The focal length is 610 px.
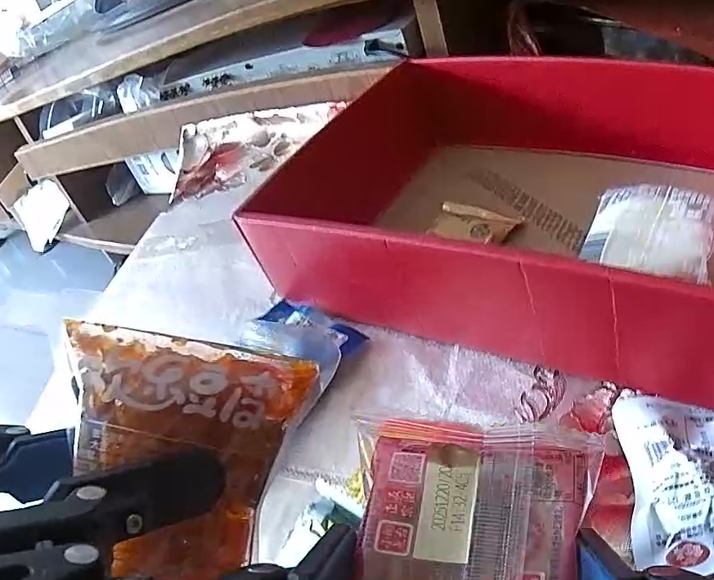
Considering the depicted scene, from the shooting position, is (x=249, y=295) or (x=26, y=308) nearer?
(x=249, y=295)

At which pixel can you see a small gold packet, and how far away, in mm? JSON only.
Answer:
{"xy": [475, 223], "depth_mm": 344}

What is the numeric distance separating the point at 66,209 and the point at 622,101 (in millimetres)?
950

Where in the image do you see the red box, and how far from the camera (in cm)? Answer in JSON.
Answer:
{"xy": [536, 313], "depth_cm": 24.1}

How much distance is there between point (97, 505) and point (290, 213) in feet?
0.822

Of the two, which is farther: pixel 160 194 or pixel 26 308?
pixel 26 308

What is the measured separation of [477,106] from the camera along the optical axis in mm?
404

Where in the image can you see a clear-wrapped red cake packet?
(471, 550)

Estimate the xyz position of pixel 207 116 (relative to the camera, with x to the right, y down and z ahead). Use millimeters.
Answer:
(-155, -179, 593)

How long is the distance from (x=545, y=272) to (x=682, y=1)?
1.228 ft

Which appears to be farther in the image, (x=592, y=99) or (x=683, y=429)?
(x=592, y=99)

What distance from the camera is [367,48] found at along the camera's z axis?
1.664 ft

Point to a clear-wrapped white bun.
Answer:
(659, 231)

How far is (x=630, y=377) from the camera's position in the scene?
0.768 ft

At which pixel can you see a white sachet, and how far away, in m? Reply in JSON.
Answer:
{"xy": [692, 485], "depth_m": 0.184}

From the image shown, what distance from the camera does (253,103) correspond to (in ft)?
1.812

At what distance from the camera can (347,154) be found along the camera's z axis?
38.1cm

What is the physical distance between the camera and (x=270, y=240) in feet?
1.045

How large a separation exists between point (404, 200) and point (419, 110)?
0.074 meters

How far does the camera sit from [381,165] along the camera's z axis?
0.402 metres

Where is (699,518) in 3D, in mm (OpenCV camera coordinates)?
(118, 77, 176)

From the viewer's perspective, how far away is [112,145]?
708 mm
